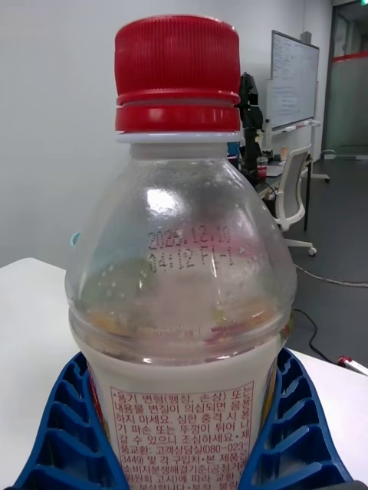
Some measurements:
Q: Straight-line distance, the point at <352, 450> to the point at <70, 213>, in m? No need to be exact. Answer in JSON.
A: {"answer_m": 1.7}
Q: From the camera, how far is the point at <341, 177>, in m? No need to be exact. Answer in JSON.
A: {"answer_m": 4.7}
Q: What is the distance between the point at <341, 177> and the point at <297, 119>, measured point to point, in m? No need to be exact. Answer in JSON.
A: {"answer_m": 1.5}
Q: What is the direct line distance between the point at <350, 164> and the point at <286, 2>, in m? No need to be exact. Answer in JSON.
A: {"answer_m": 3.0}
